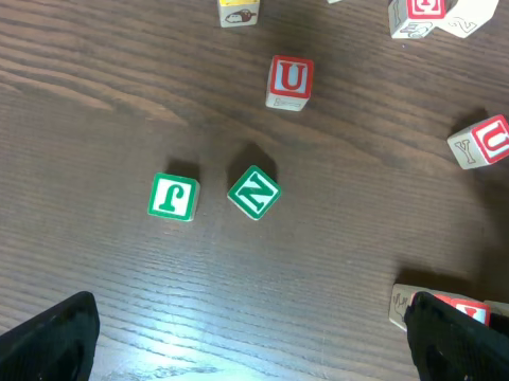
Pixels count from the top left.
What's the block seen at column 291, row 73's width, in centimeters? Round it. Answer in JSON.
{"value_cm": 3}
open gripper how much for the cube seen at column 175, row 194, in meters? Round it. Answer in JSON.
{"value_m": 0.03}
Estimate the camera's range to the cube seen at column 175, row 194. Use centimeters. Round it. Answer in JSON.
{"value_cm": 24}
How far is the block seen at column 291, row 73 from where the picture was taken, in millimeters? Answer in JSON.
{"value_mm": 252}
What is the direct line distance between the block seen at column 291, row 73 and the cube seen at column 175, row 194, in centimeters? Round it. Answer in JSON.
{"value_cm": 12}
